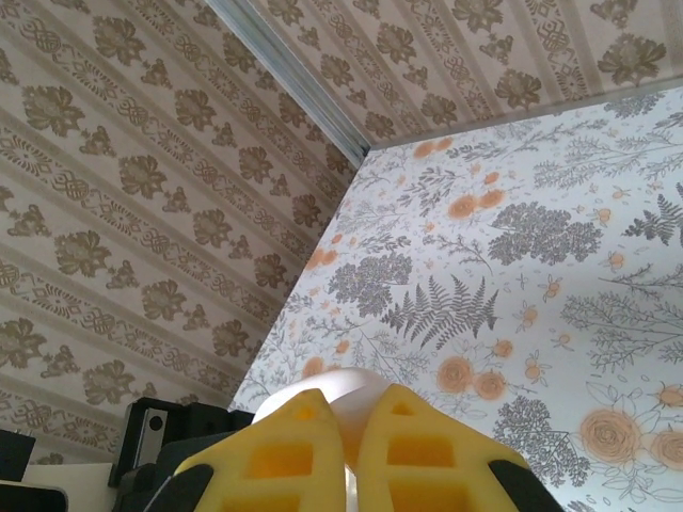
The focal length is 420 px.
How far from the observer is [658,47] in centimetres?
47.4

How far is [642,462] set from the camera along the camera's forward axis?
0.987 ft

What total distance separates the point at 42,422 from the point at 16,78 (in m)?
0.457

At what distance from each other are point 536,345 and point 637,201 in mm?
180

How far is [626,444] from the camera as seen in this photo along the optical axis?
0.313 meters

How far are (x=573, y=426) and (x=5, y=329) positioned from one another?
0.659 metres

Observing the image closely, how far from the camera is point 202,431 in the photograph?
0.610ft

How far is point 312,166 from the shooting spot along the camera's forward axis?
32.89 inches

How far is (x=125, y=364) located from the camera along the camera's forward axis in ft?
2.059

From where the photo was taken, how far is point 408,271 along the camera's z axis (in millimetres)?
571

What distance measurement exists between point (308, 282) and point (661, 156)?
502 mm

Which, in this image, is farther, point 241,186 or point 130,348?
point 241,186

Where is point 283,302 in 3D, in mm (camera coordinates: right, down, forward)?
(-118, 90, 805)

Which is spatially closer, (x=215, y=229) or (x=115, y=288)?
(x=115, y=288)

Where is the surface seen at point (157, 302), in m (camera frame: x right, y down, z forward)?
(-0.295, 0.074, 0.654)

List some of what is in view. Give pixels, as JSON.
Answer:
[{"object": "white case", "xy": [343, 387]}]

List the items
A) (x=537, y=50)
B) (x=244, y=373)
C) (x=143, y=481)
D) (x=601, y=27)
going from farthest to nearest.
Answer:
(x=244, y=373), (x=537, y=50), (x=601, y=27), (x=143, y=481)

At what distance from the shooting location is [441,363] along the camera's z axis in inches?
17.96
